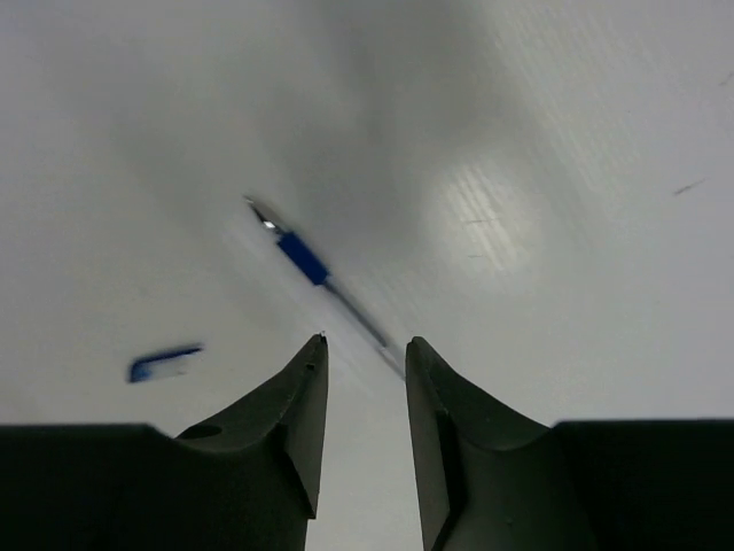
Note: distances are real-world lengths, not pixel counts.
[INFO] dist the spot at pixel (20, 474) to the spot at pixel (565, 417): 27 cm
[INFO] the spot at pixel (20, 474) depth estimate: 3 cm
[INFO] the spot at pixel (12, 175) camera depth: 22 cm
